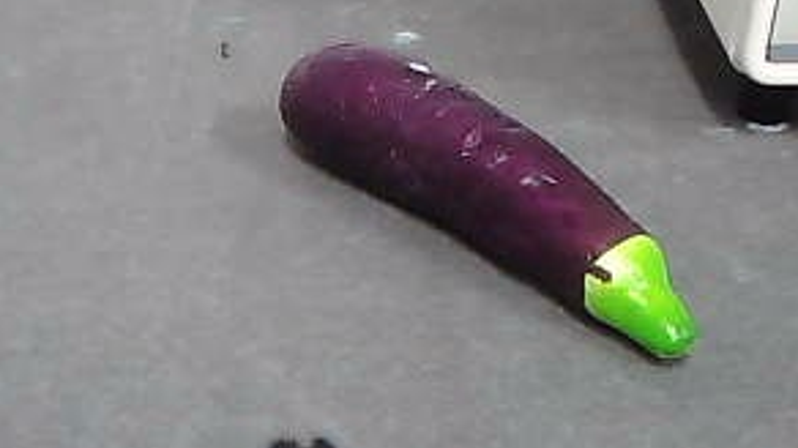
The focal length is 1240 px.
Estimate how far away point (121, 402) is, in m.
0.32
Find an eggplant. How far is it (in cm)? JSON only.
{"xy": [485, 189], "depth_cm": 35.9}
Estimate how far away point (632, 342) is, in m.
0.34
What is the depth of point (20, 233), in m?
0.39
